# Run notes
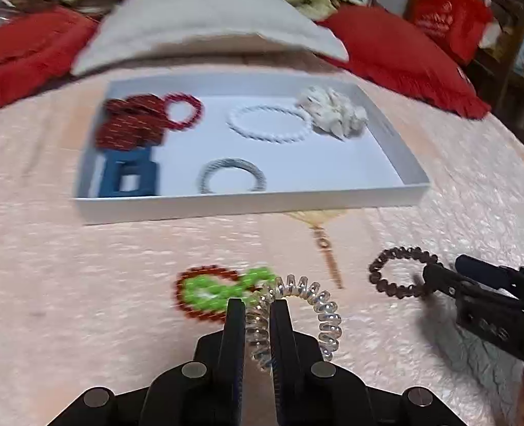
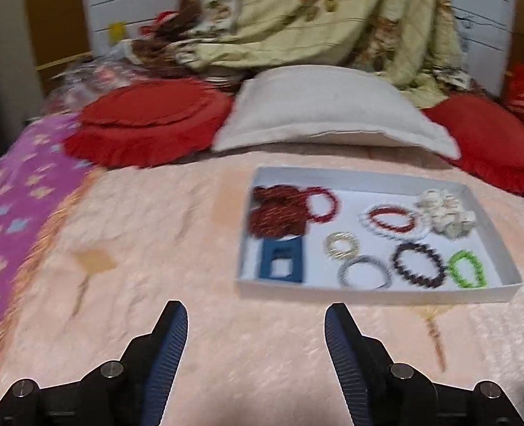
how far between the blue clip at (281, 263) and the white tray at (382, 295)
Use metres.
approximately 0.111 m
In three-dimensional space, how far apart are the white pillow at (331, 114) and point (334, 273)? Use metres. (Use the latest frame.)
approximately 0.284 m
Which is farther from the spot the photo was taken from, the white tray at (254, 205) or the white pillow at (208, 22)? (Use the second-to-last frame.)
the white pillow
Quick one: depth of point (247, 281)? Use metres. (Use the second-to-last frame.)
approximately 0.221 m
